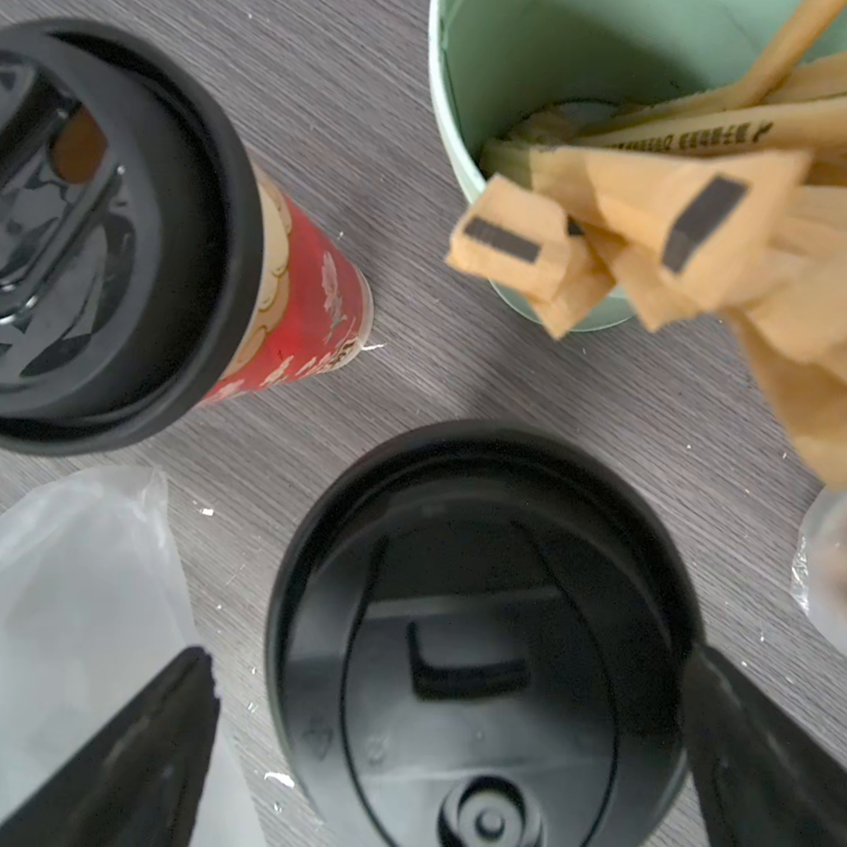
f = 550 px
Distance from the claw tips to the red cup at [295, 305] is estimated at 100 millimeters.
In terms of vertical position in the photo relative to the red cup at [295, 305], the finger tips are further down.
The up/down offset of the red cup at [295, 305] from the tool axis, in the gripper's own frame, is 30 millimeters up.
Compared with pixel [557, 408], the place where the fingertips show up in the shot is lower.
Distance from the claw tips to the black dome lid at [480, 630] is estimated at 7 millimeters.
